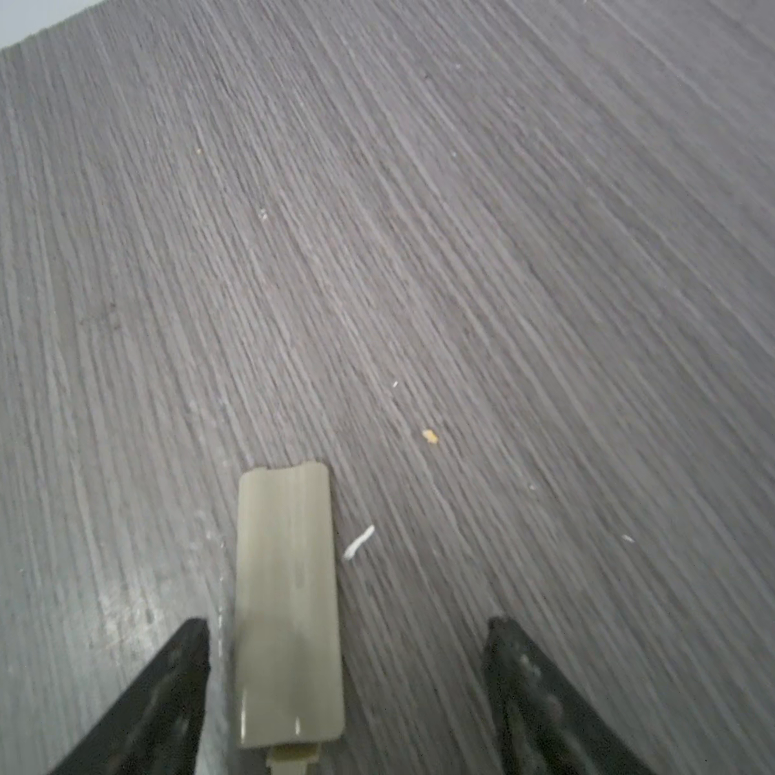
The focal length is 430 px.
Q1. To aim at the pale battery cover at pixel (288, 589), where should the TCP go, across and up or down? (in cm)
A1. Move 1.4 cm to the left and 0.2 cm up to align with the pale battery cover at pixel (288, 589).

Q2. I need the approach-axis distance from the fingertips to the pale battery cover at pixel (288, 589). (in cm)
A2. Around 1.1 cm forward.

